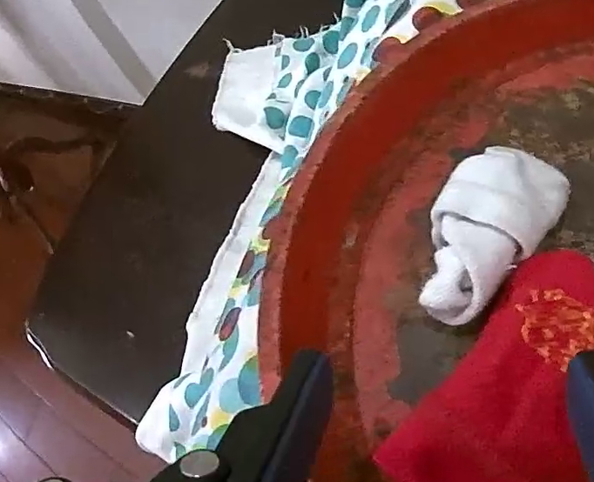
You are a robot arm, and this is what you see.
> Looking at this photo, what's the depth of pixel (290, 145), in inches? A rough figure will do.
Around 17 inches
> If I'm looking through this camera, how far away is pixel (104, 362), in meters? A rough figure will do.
Around 0.46 meters
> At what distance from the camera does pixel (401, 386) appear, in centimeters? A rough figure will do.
Around 20 centimeters
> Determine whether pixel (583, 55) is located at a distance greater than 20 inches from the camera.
No
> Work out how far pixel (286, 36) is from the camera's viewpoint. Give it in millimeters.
Around 562 millimeters
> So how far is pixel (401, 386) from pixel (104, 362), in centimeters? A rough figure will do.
Around 34 centimeters
